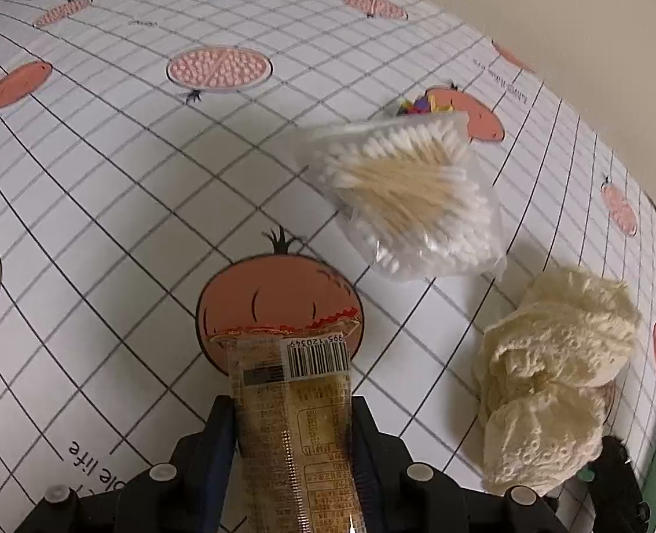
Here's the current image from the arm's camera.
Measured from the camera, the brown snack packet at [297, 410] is 10 centimeters away.
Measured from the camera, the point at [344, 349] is 11 centimeters away.
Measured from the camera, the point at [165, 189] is 16 centimeters away.
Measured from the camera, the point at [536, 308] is 14 centimeters away.
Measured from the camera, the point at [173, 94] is 19 centimeters away.
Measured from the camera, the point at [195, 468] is 7 centimeters away.
